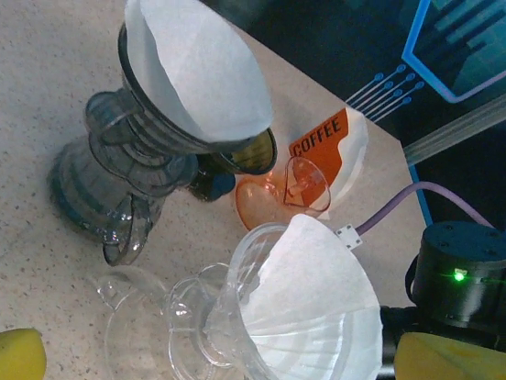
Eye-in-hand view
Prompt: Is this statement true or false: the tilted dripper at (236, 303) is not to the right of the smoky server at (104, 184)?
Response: false

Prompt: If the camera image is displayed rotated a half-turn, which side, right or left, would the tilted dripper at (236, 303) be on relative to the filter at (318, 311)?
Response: right

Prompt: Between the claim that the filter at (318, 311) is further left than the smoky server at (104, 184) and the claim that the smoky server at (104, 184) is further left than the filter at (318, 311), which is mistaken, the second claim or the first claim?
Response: the first claim

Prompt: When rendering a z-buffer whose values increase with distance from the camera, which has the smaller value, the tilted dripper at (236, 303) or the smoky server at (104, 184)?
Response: the tilted dripper

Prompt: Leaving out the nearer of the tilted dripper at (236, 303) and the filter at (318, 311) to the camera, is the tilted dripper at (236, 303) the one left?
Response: no

